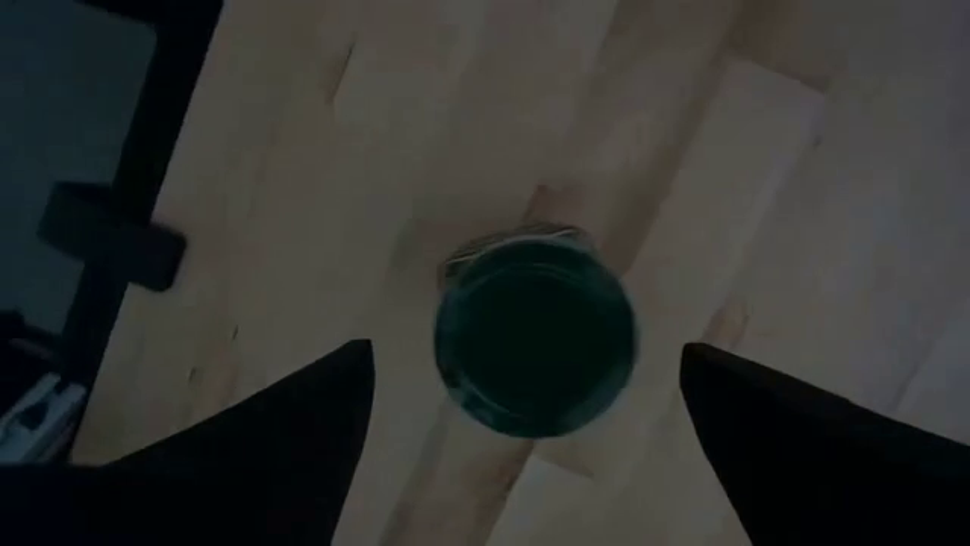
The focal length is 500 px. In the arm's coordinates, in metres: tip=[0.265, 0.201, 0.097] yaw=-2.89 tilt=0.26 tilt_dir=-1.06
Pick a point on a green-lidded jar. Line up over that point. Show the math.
Green-lidded jar: pixel (534, 326)
Going straight down, the gripper lands at: (538, 361)
Gap right in the image ~ -0.001 m
Gap up in the image ~ 0.008 m
Image right, in the arm's axes = (cos(yaw), sin(yaw)) = (cos(-2.89), sin(-2.89)) = (-0.969, -0.249)
Image up, in the arm's axes = (-sin(yaw), cos(yaw)) = (0.249, -0.969)
Move = gap right * image right + gap up * image up = -0.001 * (-0.969, -0.249) + 0.008 * (0.249, -0.969) = (0.003, -0.008) m
New position = tip + move = (0.265, 0.201) + (0.003, -0.008) = (0.268, 0.193) m
Distance to move = sqrt(0.003**2 + (-0.008)**2) = 0.009 m
Lined up before moving (within 0.02 m)? 0.009 < 0.02, so yes
